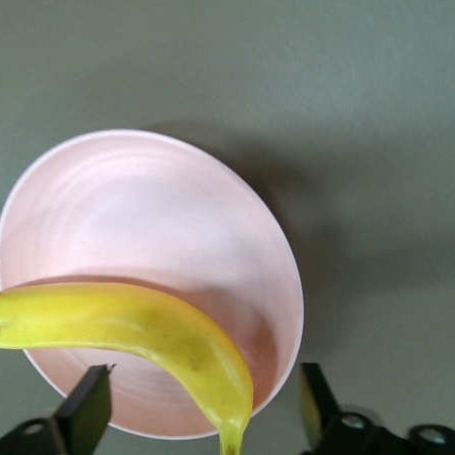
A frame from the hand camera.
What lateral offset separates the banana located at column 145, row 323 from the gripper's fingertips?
3.6 cm left

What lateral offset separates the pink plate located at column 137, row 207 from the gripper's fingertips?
4.6 cm left

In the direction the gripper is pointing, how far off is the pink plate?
8.6 cm

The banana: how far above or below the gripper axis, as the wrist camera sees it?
0.3 cm up

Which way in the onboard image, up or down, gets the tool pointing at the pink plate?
up

